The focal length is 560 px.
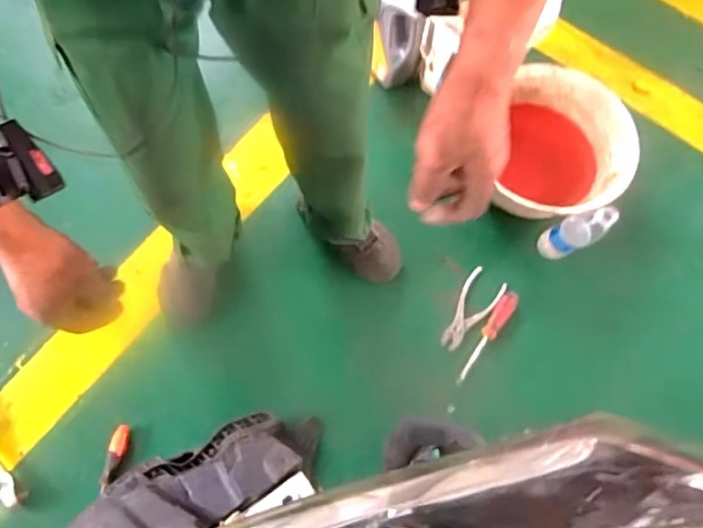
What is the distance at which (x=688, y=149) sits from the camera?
4.487 feet

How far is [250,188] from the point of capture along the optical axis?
1232mm

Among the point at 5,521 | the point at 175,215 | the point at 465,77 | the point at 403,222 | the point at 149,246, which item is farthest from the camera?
the point at 403,222

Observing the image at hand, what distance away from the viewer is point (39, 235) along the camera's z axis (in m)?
0.43

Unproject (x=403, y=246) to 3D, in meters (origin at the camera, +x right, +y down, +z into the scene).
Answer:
(0.105, -0.038, 1.249)

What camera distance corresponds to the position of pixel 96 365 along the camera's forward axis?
1.05m

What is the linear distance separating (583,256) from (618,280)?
87 millimetres

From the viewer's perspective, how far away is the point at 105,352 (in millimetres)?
1064

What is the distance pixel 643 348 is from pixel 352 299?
60.2 cm

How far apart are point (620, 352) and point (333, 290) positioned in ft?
1.98

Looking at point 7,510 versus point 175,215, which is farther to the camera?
point 7,510

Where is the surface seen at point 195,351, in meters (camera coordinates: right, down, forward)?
(-0.316, 0.175, 1.092)

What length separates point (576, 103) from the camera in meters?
1.28

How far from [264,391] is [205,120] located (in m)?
0.56

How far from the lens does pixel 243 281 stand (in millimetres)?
1162

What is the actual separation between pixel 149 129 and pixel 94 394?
0.62 metres

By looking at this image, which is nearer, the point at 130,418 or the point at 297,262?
the point at 130,418

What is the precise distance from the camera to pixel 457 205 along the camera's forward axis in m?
0.49

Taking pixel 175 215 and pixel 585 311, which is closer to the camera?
pixel 175 215

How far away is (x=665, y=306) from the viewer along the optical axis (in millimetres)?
1289

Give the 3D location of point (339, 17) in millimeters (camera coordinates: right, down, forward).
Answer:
(-17, -276, 629)

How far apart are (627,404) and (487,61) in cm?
99.9

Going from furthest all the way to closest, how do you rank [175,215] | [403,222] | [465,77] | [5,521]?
[403,222] → [5,521] → [175,215] → [465,77]
